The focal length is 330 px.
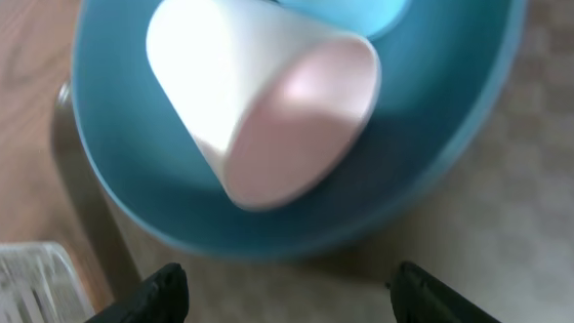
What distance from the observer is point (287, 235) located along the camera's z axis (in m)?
0.126

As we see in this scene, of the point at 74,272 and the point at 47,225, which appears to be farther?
the point at 47,225

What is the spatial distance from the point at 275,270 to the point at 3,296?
14.7 cm

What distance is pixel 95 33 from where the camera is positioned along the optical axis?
183 millimetres

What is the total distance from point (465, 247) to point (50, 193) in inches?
10.76

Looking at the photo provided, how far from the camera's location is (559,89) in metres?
0.136

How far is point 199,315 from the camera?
18.5cm

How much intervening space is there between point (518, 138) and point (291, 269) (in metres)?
0.118

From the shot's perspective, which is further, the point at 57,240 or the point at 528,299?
the point at 57,240

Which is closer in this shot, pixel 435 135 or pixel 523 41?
pixel 435 135

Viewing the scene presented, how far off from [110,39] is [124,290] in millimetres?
149

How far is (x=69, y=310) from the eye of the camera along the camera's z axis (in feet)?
0.653

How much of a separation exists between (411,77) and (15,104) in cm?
31.3

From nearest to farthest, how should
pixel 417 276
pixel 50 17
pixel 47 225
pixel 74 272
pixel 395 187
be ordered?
1. pixel 417 276
2. pixel 395 187
3. pixel 74 272
4. pixel 47 225
5. pixel 50 17

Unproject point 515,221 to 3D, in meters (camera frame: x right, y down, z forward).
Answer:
(0.094, 0.025, 0.135)

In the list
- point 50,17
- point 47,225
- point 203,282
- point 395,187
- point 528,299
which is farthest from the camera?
point 50,17

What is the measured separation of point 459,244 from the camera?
14.2 cm

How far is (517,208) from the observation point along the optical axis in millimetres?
136

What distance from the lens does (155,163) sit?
0.570 feet

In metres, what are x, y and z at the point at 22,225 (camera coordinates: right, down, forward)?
(-0.204, 0.049, 0.253)

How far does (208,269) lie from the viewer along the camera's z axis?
187mm

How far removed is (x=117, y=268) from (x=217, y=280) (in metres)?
0.071

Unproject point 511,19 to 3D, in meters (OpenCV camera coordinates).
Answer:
(0.068, -0.043, 0.100)
